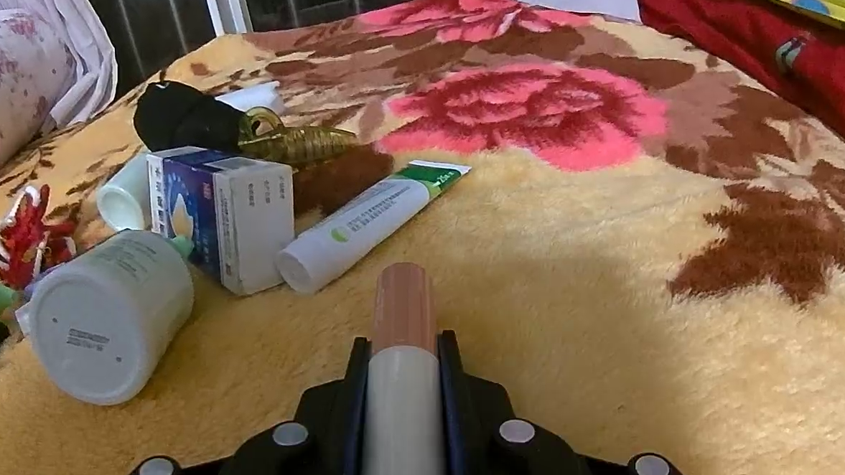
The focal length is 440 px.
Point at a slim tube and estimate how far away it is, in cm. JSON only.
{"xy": [402, 428], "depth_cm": 8.3}
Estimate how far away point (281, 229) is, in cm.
17.7
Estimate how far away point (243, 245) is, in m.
0.170
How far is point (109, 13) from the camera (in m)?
0.617
